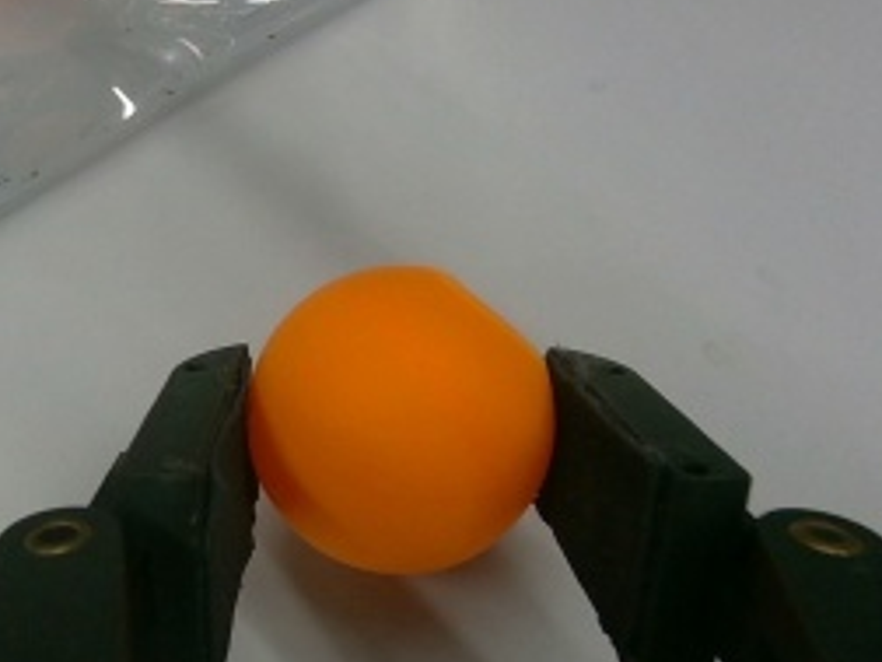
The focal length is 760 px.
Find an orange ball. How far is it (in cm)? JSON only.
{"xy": [400, 394], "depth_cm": 7.4}
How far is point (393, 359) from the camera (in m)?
0.074
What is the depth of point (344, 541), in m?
0.082
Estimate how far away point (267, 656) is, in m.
0.112
